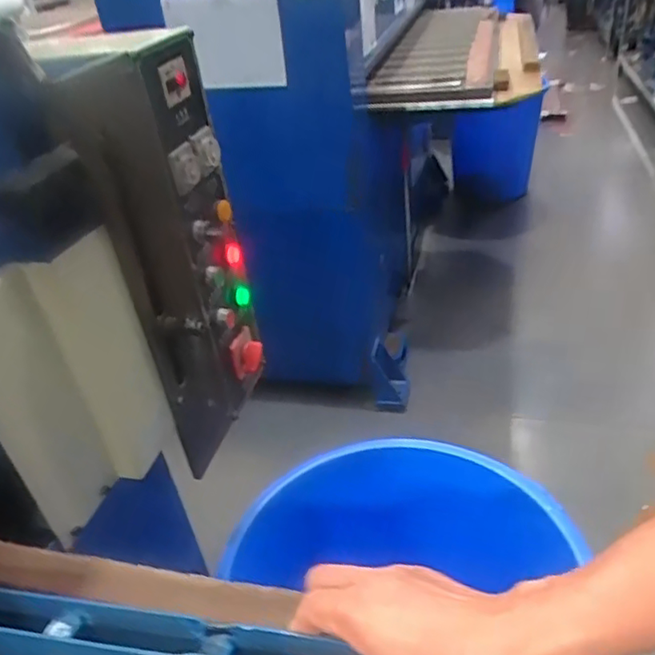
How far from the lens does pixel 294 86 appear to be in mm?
1483

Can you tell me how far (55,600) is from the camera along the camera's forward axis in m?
0.42

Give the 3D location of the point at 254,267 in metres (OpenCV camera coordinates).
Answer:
(-0.229, -0.187, 1.890)

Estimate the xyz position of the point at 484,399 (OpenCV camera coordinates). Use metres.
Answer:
(0.504, 0.233, 1.946)

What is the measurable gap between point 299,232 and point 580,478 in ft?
3.69

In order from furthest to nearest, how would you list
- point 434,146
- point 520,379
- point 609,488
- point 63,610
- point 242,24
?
point 434,146 → point 520,379 → point 609,488 → point 242,24 → point 63,610

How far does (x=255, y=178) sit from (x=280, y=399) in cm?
68.0

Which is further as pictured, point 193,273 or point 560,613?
point 193,273

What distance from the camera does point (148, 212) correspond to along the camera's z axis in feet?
2.10

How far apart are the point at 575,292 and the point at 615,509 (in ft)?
2.33

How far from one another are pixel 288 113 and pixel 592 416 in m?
1.31

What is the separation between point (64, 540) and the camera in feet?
1.94

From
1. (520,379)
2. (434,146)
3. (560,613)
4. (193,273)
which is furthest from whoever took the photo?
(434,146)

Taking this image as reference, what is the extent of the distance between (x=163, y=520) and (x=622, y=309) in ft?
5.95

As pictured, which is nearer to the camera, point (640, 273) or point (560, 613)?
point (560, 613)

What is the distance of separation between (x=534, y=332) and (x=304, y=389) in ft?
2.59

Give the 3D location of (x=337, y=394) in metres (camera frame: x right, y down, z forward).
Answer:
(0.033, 0.218, 1.972)

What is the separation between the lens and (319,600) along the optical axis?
0.36 meters

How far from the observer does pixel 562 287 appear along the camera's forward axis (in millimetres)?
2063

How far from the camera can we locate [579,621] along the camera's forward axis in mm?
297

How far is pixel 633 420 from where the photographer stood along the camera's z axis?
1942mm

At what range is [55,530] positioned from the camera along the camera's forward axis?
0.58 metres

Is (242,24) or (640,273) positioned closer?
(242,24)
